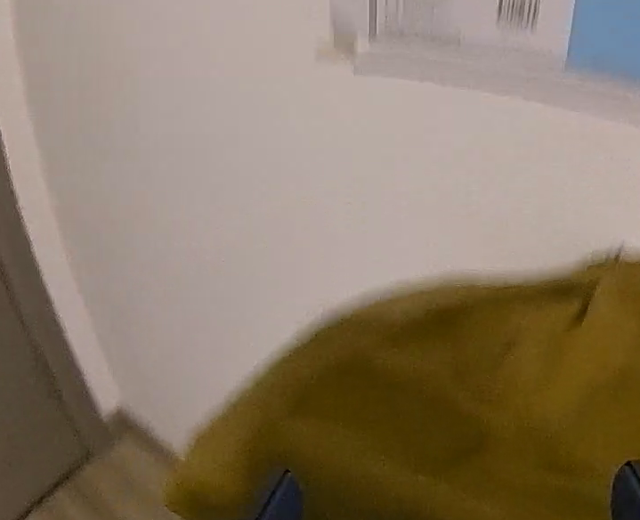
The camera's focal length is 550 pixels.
- Camera-to-spot at pixel (619, 246) range, in centimetres? Number only.
= 34.5
- Please tell me the depth of the spot at pixel (130, 361) as seen from the camera. Give it in centimetres. Number only.
= 112.8
- How far back from the lens is the spot at pixel (9, 355), in centimetres? Number only.
= 99.2
